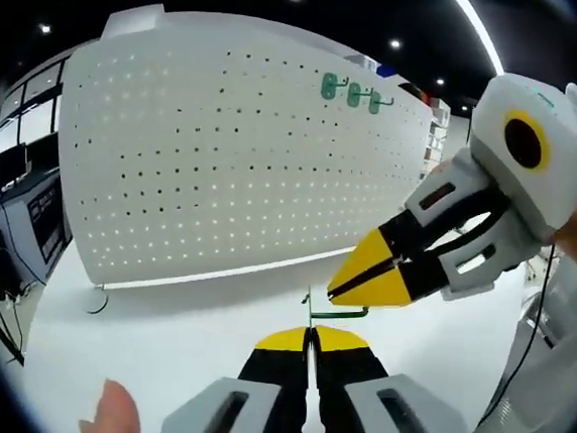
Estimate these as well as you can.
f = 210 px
How distant is point (409, 329) from the white perforated mounting plate seen at (222, 151) in metres? Round it. Answer: Close to 0.37 meters.
For this image, determine the depth of the white perforated mounting plate seen at (222, 151). Measure in metres. Round it. Answer: Around 0.26 meters.
What distance separates point (321, 202) from point (217, 155) in metres? Round it. Answer: Approximately 0.19 meters.
